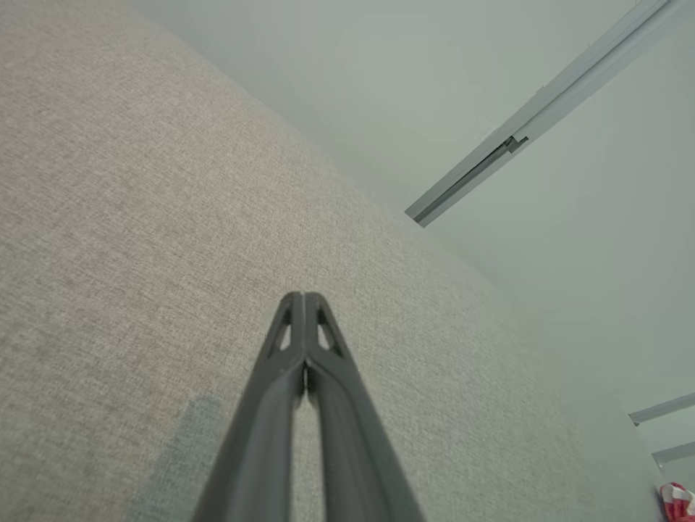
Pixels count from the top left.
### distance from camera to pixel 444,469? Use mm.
203

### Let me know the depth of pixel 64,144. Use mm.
162

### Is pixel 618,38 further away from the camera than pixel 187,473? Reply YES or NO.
YES

